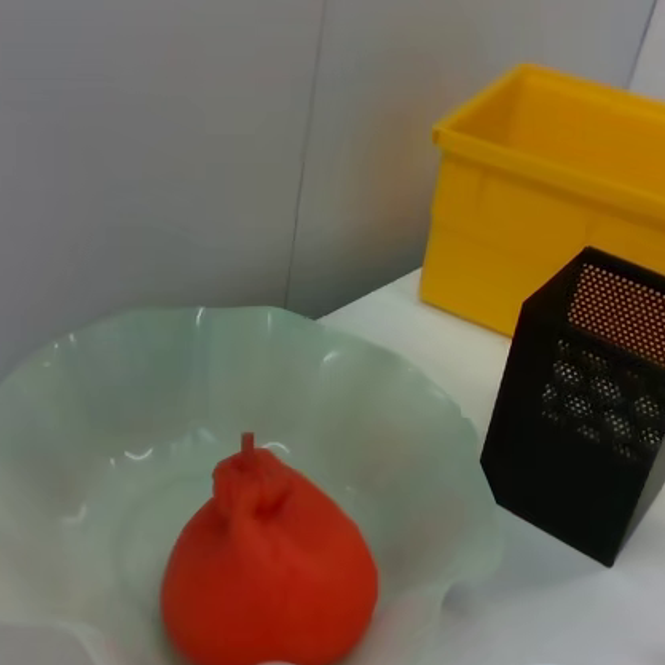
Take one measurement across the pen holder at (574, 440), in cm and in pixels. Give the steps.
Actual size ~ 12.7 cm
Opposite edges: (539, 526), (645, 270)
Apparent size = sqrt((645 - 539)**2 + (526 - 270)**2) = 277 px
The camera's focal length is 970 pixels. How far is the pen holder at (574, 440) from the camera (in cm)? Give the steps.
Distance from the camera = focal length * actual size / apparent size = 970 * 12.7 / 277 = 44.5 cm
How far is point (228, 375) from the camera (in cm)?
46.9
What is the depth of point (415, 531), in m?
0.407
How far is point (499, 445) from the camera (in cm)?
44.4
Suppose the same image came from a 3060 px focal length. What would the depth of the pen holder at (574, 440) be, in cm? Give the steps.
Distance from the camera = focal length * actual size / apparent size = 3060 * 12.7 / 277 = 140.3 cm
